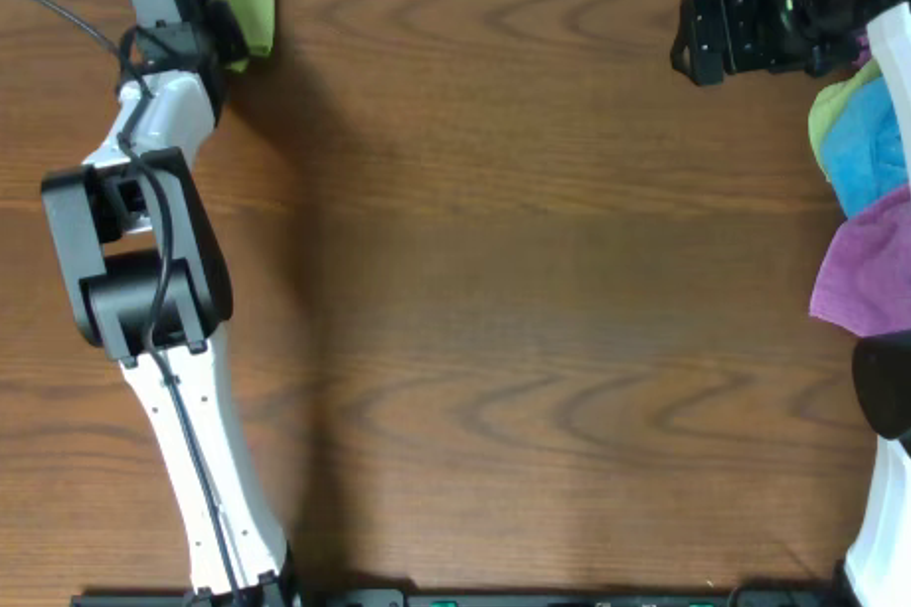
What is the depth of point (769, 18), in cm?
60.5
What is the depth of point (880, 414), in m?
0.544
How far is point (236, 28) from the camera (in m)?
0.947
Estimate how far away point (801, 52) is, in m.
0.609
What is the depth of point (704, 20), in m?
0.631
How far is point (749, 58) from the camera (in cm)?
61.9
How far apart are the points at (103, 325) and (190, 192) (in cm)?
10.6
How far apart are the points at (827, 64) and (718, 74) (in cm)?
7.8
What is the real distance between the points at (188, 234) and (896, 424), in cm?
46.7
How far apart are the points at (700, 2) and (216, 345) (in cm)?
42.4
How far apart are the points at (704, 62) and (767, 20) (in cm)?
5.2
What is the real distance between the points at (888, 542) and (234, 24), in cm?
78.6
